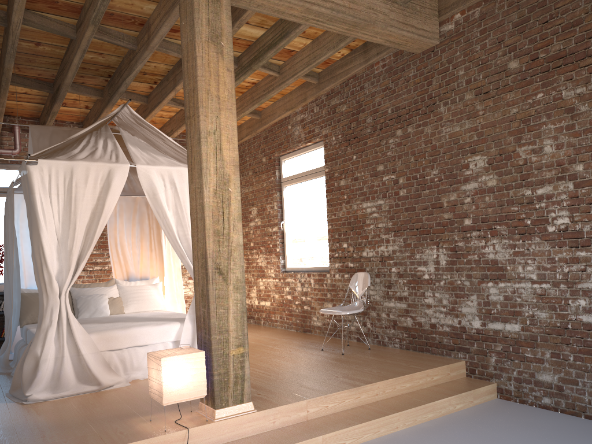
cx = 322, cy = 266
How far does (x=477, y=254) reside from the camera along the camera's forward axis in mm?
4883

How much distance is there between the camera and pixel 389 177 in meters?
5.81

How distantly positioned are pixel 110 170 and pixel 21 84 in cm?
241

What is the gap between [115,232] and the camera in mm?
6965

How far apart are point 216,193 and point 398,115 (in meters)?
2.83

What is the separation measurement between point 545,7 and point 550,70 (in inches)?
20.6

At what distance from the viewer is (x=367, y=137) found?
6.09 m

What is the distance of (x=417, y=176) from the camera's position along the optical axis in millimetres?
5462

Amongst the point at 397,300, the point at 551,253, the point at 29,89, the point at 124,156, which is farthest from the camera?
the point at 29,89

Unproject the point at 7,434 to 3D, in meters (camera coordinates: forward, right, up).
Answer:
(3.52, -2.16, -1.16)

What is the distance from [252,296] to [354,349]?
324cm

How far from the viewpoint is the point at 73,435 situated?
3.43 m

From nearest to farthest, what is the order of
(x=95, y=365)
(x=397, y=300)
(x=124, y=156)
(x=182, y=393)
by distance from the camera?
1. (x=182, y=393)
2. (x=95, y=365)
3. (x=124, y=156)
4. (x=397, y=300)

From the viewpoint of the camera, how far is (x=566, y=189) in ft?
13.6

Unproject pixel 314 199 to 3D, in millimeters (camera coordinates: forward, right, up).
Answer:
(7242, -106, 951)

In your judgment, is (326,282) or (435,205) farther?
(326,282)

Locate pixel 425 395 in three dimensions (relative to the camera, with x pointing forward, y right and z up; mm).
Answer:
(4485, 923, -1140)

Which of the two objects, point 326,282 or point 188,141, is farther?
point 326,282

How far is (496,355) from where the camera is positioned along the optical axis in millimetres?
4766

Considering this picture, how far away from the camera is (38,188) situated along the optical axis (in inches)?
176

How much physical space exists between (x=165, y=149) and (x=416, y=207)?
2771 millimetres

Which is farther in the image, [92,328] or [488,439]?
[92,328]

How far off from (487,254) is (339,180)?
2445 mm
